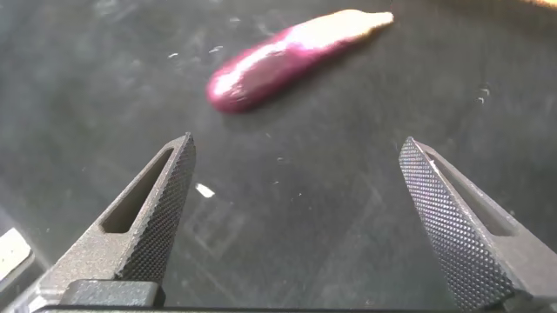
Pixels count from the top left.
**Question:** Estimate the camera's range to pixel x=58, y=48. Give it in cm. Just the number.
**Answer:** 38

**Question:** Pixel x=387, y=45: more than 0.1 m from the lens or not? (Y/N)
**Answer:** Y

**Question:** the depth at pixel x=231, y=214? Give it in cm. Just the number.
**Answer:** 27

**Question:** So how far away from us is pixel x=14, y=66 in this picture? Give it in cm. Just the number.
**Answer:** 40

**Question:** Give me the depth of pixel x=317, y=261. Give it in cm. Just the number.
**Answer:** 24

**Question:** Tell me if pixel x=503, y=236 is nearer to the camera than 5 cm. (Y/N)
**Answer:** N

